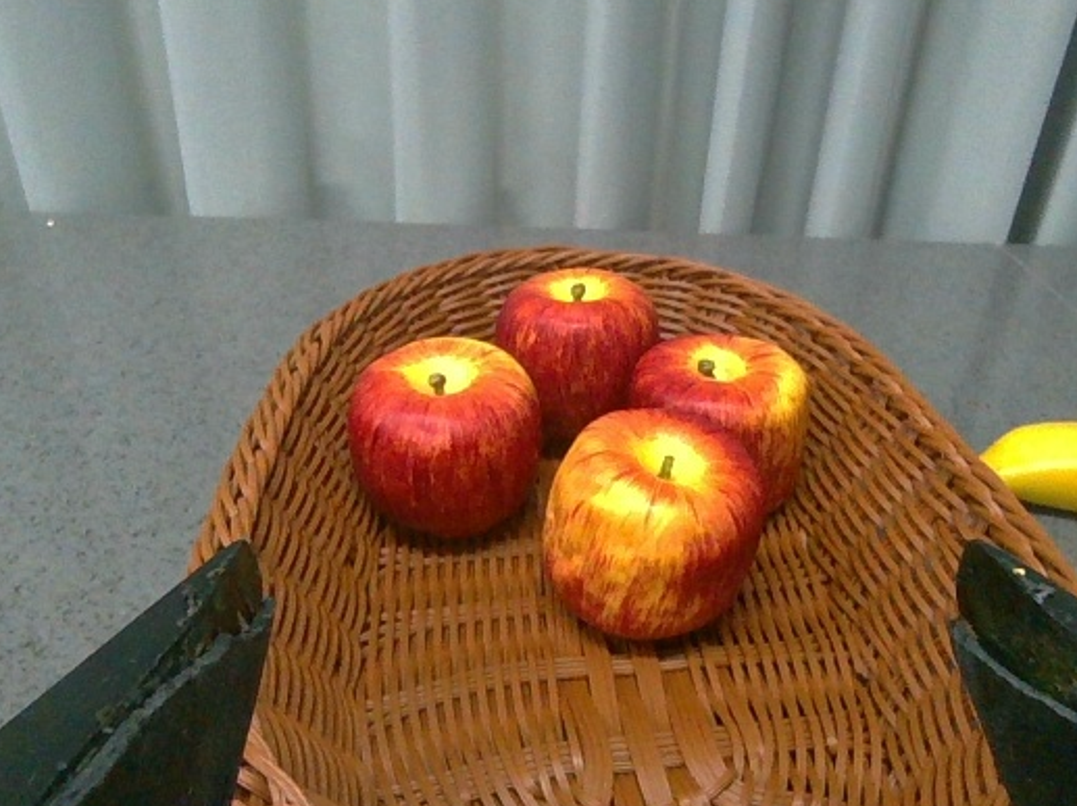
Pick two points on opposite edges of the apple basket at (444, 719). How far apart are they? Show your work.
Actual size ≈ 23.9 cm
Edges: (192, 557), (1061, 557)
Size in pixels = 1061 − 192 = 869 px
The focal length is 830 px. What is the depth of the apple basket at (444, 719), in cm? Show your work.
Distance = focal length × actual size / size in pixels = 830 × 23.9 / 869 = 22.8 cm
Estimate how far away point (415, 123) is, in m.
0.614
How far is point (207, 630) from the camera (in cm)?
8.1
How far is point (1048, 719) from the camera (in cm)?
8.3
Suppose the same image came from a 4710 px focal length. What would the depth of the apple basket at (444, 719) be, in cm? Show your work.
Distance = focal length × actual size / size in pixels = 4710 × 23.9 / 869 = 129.5 cm
